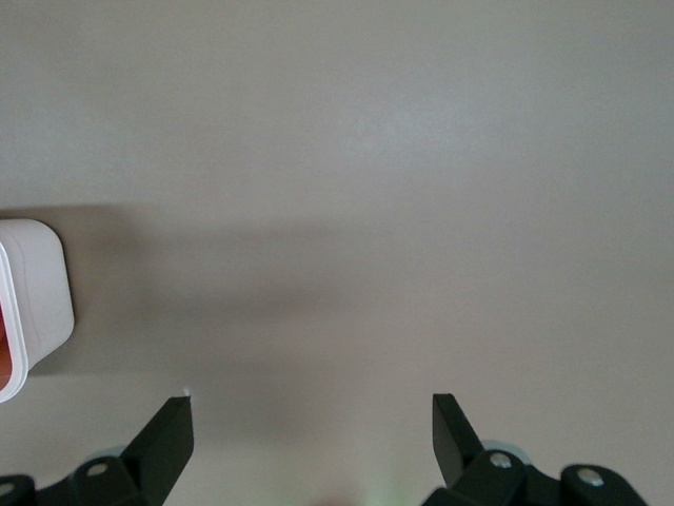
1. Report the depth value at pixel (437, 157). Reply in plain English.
In camera coordinates, pixel (437, 157) has a depth of 55.9cm.
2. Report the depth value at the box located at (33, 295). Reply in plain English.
In camera coordinates, the box located at (33, 295) has a depth of 51.2cm.
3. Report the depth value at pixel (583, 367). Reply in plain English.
In camera coordinates, pixel (583, 367) has a depth of 61.5cm.
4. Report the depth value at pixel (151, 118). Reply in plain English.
In camera coordinates, pixel (151, 118) has a depth of 55.9cm.
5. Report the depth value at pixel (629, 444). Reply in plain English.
In camera coordinates, pixel (629, 444) has a depth of 63.9cm.
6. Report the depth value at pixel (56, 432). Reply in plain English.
In camera coordinates, pixel (56, 432) has a depth of 66.2cm.
